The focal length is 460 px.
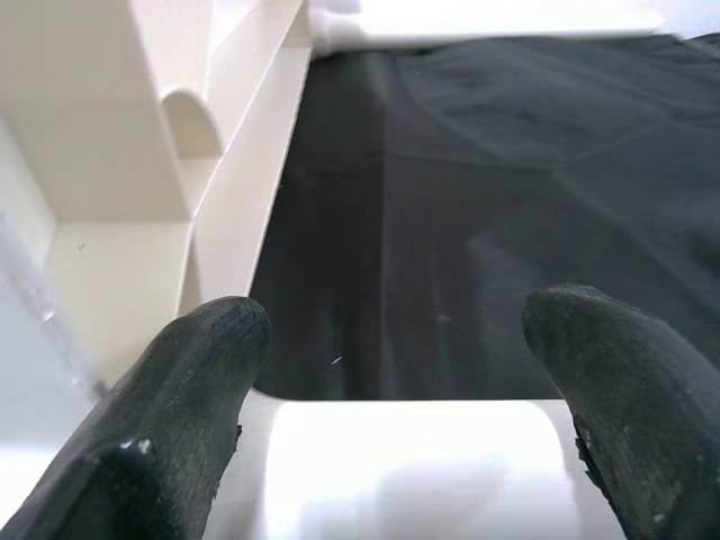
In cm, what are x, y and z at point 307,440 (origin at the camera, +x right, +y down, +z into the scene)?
(-1.1, 3.8, 9.8)

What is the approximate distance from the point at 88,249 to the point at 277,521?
0.231 ft

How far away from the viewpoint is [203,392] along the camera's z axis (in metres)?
0.070

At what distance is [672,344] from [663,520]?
24 millimetres

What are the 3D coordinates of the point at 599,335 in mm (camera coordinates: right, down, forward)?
(41, 12, 77)

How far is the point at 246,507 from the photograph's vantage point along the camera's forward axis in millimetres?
94

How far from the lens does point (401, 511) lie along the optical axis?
0.095 meters

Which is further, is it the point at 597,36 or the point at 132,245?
the point at 597,36

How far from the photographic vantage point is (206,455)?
7.0 centimetres

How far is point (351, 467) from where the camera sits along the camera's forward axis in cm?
9.2

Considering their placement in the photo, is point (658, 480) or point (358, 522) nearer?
point (658, 480)

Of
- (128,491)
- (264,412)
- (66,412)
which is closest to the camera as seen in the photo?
(128,491)

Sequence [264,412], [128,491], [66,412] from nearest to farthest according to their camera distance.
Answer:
[128,491]
[66,412]
[264,412]

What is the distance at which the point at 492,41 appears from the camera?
1.547ft

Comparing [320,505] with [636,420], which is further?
[320,505]

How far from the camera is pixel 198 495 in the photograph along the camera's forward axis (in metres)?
0.068

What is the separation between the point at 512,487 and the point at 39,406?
0.087 metres

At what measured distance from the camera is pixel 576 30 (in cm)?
46.6

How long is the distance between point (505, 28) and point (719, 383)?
1.603ft

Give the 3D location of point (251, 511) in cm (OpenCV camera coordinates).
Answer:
(-2.2, 5.1, 9.4)

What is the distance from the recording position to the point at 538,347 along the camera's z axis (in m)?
0.098
